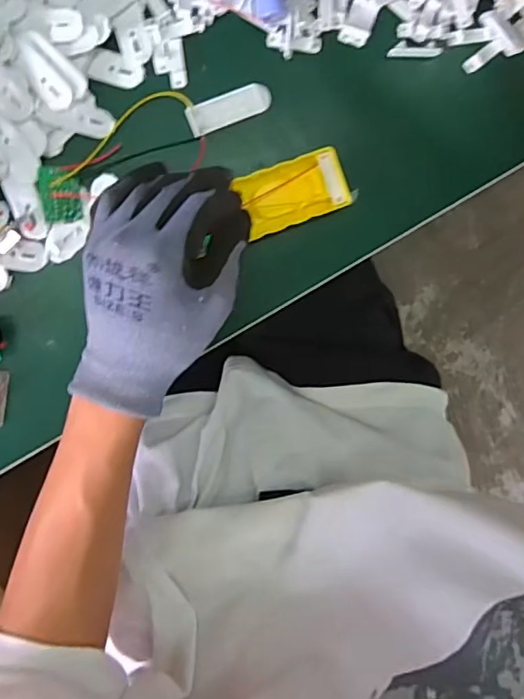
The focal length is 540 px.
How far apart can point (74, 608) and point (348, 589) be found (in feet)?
0.56

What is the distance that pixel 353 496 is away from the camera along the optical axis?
383 millimetres

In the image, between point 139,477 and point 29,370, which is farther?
point 139,477

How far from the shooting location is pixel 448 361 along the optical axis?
121.9cm

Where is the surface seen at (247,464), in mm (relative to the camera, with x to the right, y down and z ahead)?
(-13, 90, 464)

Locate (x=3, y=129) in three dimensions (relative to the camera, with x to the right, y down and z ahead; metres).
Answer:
(-0.163, -0.138, 0.312)

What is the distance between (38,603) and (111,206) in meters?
0.25

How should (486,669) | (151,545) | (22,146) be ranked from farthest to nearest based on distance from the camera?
(151,545), (22,146), (486,669)

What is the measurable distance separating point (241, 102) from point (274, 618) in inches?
13.62

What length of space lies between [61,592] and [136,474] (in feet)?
0.41

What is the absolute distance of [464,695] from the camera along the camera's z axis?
28.2 cm

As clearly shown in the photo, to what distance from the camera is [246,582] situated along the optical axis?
0.41 m

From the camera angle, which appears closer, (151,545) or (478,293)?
(151,545)

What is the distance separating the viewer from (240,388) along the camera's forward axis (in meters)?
0.48

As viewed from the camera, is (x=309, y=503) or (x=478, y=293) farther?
(x=478, y=293)

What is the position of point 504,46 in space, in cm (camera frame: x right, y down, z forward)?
(17.8, -22.2, 37.3)

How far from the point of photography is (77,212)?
33.8cm

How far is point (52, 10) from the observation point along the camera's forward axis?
29.7 centimetres

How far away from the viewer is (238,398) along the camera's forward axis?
48.1 cm

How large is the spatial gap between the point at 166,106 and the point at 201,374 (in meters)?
0.24

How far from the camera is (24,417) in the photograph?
1.188 feet

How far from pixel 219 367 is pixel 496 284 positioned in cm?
92.3

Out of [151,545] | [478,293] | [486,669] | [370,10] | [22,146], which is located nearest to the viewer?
[486,669]
